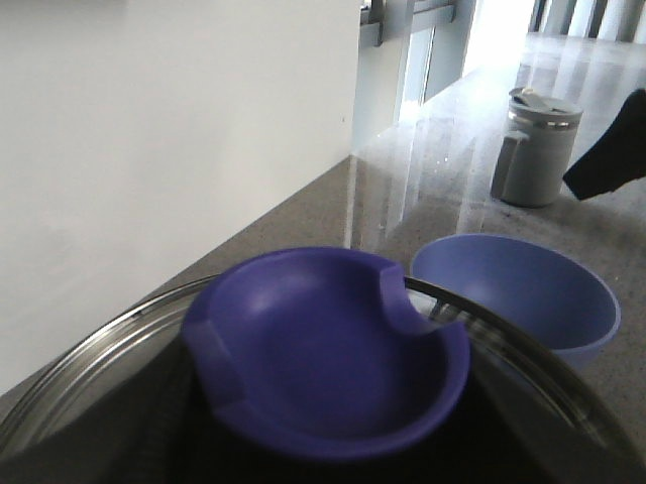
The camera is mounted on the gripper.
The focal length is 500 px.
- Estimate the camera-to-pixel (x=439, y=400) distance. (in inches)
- 3.7 in
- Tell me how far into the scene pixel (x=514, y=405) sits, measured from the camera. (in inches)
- 3.5 in
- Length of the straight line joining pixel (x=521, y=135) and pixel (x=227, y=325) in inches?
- 22.1 in
